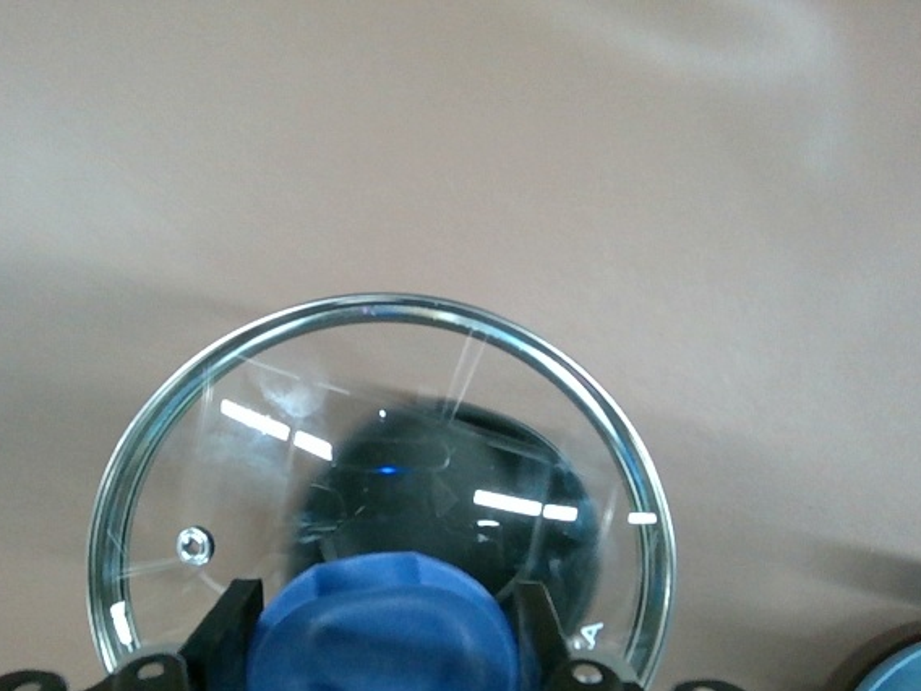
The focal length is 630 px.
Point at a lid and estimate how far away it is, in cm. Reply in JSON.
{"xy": [351, 425], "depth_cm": 24.3}
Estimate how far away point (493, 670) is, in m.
0.143
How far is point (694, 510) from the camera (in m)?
0.429
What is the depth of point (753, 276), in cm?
41.5
